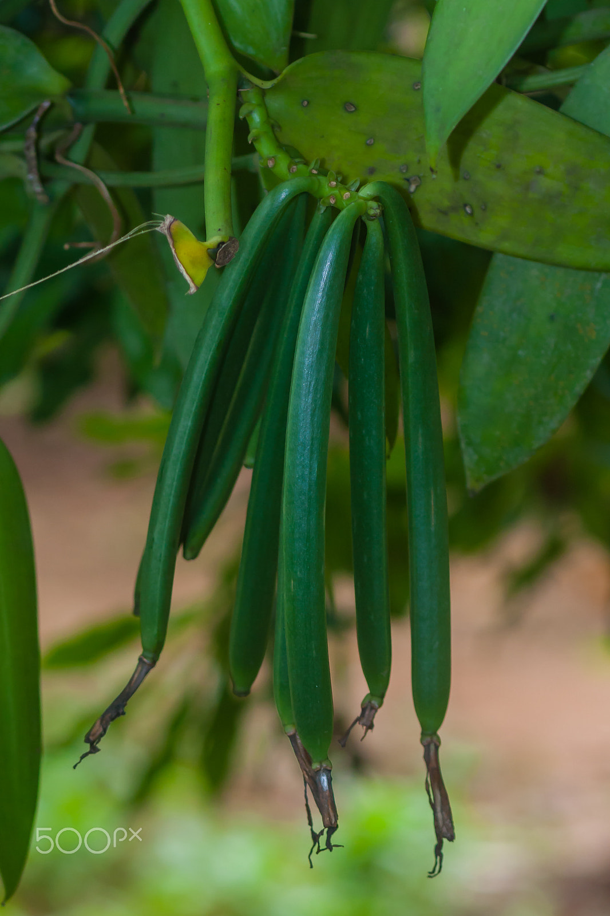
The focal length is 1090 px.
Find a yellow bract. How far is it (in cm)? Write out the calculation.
Location: (189, 252)
Opposite edges: (169, 215), (204, 279)
Span in the image = sqrt((204 - 169)**2 + (279 - 215)**2) = 73 px
Real span ~ 1.9 cm
Distance from the camera = focal length * real span / span in the image = 1090 * 1.9 / 73 = 28.4 cm
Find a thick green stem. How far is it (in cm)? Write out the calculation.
Location: (220, 154)
Opposite edges: (218, 238), (225, 71)
Span in the image = sqrt((225 - 218)**2 + (238 - 71)**2) = 167 px
Real span ~ 4.6 cm
Distance from the camera = focal length * real span / span in the image = 1090 * 4.6 / 167 = 30.0 cm
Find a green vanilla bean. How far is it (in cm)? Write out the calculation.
Location: (424, 500)
Opposite edges: (391, 187), (440, 863)
Span in the image = sqrt((440 - 391)**2 + (863 - 187)**2) = 678 px
Real span ~ 18.8 cm
Distance from the camera = focal length * real span / span in the image = 1090 * 18.8 / 678 = 30.2 cm
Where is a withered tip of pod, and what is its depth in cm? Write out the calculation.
Location: (438, 801)
Opposite edges: (431, 735), (440, 872)
Span in the image = sqrt((440 - 431)**2 + (872 - 735)**2) = 137 px
Real span ~ 3.8 cm
Distance from the camera = focal length * real span / span in the image = 1090 * 3.8 / 137 = 30.2 cm
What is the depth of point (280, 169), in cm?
31.8
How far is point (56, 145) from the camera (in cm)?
39.2
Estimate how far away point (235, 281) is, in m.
0.295
